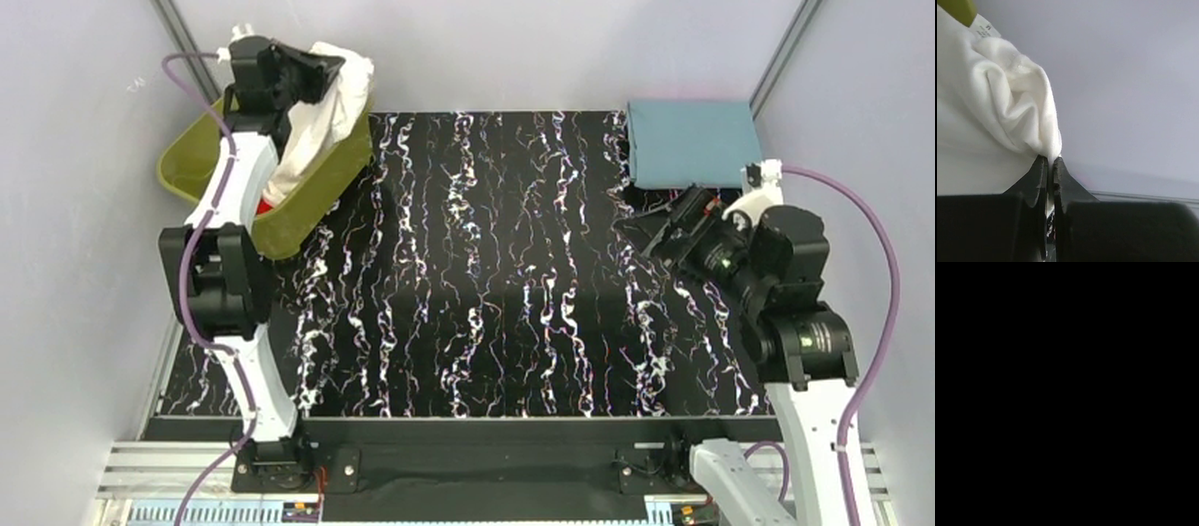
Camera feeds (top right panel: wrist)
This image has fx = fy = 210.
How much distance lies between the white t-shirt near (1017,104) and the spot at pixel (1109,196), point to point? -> 35.8 inches.
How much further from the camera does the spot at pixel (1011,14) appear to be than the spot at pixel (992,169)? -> 2.4 inches.
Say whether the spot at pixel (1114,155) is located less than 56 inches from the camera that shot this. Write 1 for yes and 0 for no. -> 1
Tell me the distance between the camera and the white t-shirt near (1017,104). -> 5.3 inches.
